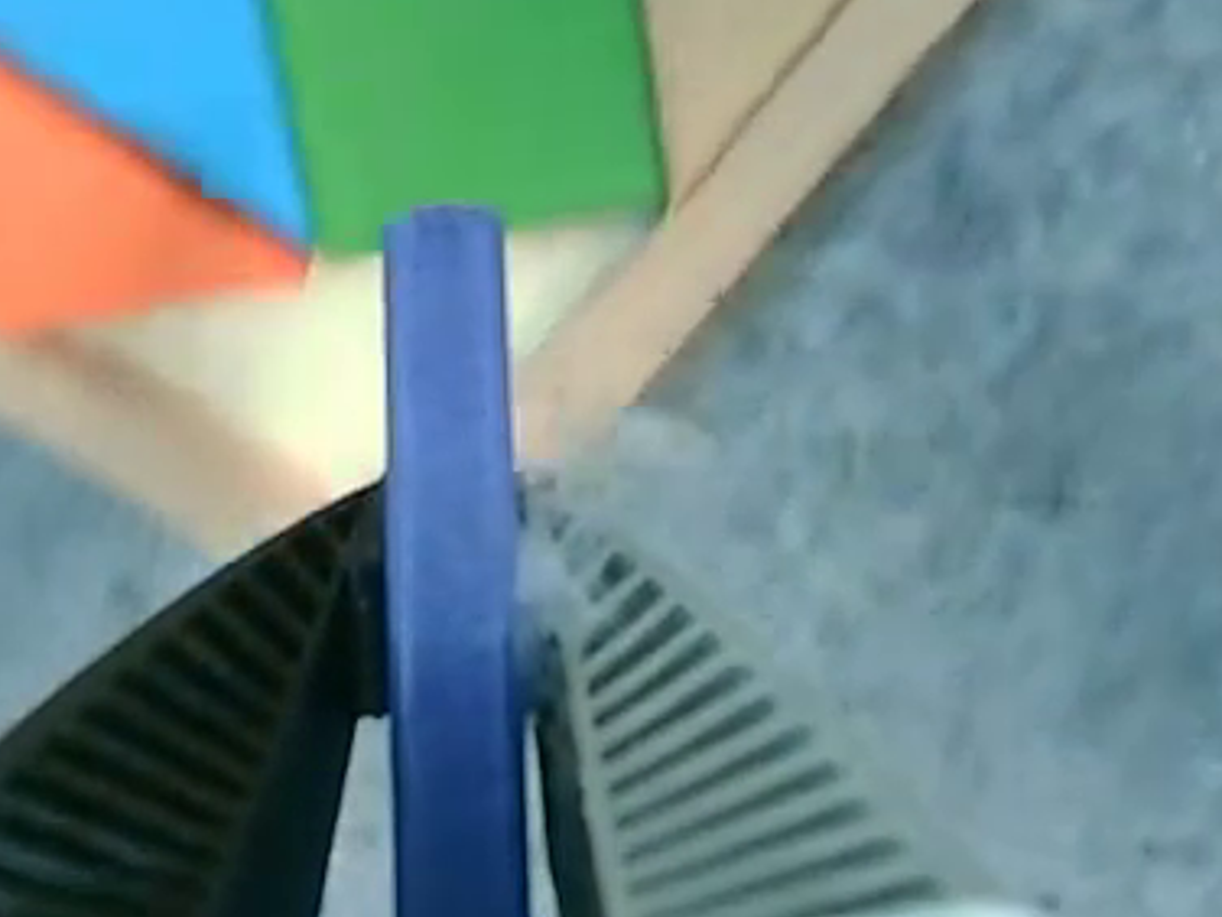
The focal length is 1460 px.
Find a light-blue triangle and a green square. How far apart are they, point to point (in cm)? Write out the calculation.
Light-blue triangle: at (141, 24), depth ≈ 14.1 cm
Green square: at (456, 17), depth ≈ 13.9 cm
Gap in the image plane ≈ 3.0 cm
Depth gap = 14.1 - 13.9 = 0.2 cm
Straight-line distance = √(gap in the image plane² + depth gap²) = √(3.0² + 0.2²) = 3.0 cm
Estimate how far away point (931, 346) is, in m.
0.16
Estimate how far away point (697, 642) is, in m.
0.10
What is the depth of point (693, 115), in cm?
14.4
